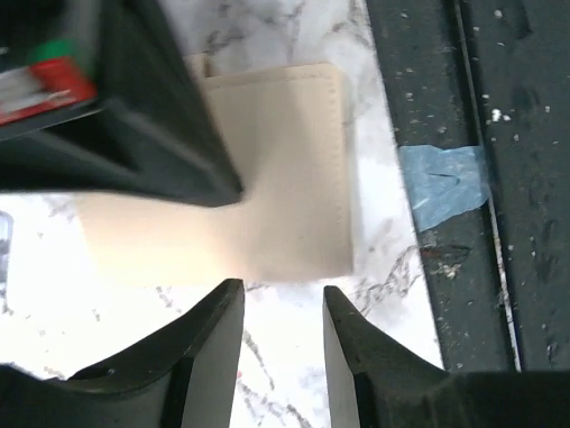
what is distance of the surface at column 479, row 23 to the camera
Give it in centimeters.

Maybe 14.6 cm.

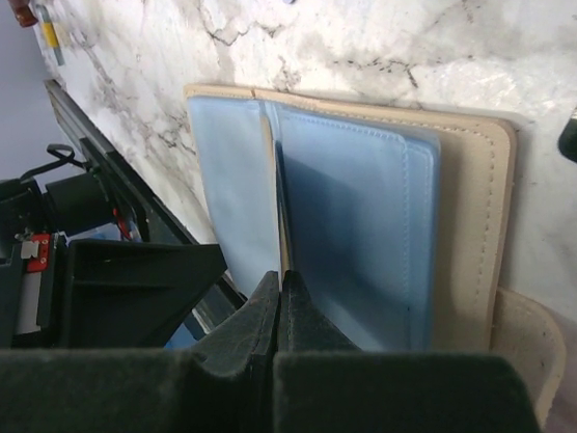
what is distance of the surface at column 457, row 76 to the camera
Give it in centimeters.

Maybe 8.9 cm.

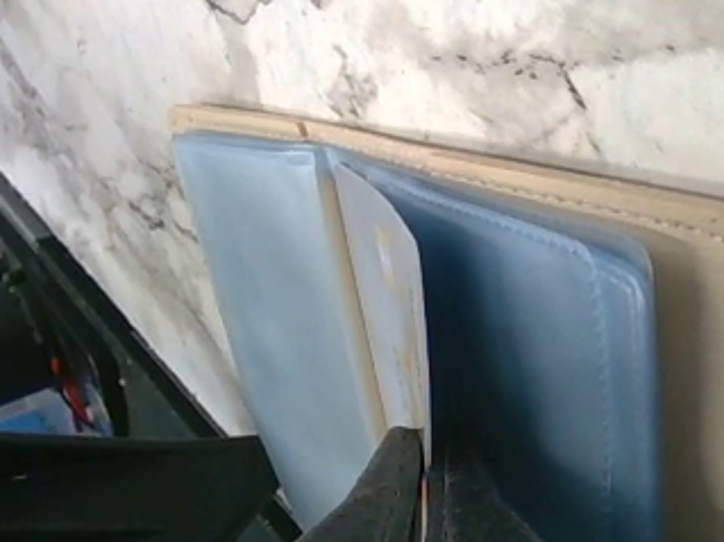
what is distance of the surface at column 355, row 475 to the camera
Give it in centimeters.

Maybe 19.4 cm.

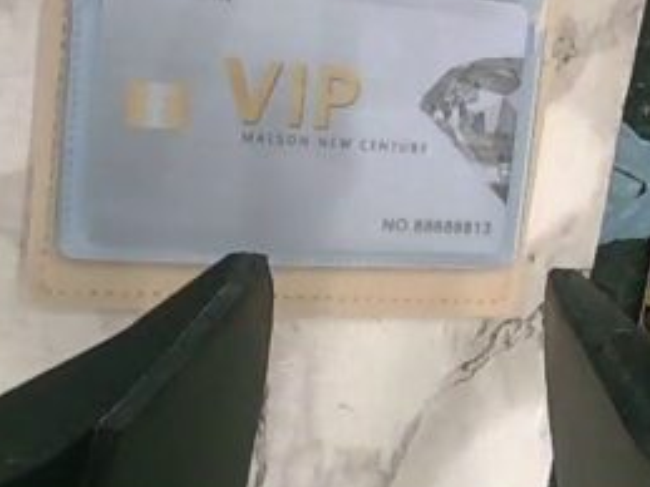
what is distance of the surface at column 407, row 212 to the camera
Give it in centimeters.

Maybe 20.4 cm.

